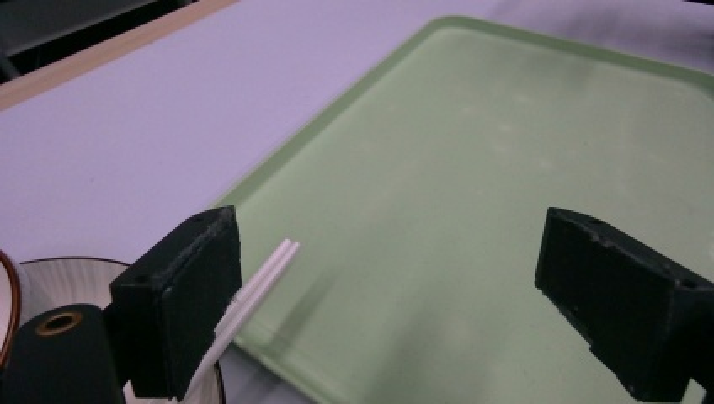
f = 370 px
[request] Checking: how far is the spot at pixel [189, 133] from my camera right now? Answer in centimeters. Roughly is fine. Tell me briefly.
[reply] Relative to the camera, the spot at pixel [189, 133] sits at a depth of 28 centimeters.
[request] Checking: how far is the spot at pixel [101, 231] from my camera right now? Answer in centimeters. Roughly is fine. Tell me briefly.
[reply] Relative to the camera, the spot at pixel [101, 231] sits at a depth of 22 centimeters.
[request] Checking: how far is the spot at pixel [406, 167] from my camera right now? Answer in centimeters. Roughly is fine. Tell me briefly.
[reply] Relative to the camera, the spot at pixel [406, 167] sits at a depth of 25 centimeters.
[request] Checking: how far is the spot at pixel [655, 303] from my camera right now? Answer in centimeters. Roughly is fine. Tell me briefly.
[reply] Relative to the camera, the spot at pixel [655, 303] sits at a depth of 6 centimeters.
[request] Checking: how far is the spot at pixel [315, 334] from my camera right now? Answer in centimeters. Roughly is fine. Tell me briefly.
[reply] Relative to the camera, the spot at pixel [315, 334] sits at a depth of 17 centimeters.
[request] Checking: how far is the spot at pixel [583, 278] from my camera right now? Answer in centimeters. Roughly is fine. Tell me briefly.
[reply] Relative to the camera, the spot at pixel [583, 278] sits at a depth of 8 centimeters.
